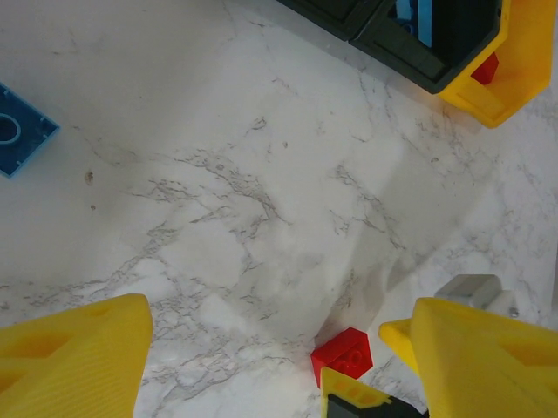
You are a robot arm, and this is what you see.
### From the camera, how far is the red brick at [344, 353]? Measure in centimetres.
About 27.5 cm from the camera.

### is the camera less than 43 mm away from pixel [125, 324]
No.

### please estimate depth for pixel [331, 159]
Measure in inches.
The camera is 11.3 in from pixel [331, 159].

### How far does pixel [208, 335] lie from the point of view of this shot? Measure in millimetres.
Pixel [208, 335] sits about 227 mm away.

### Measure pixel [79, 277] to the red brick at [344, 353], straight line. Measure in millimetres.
About 202 mm.

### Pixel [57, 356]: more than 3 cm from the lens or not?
Yes.

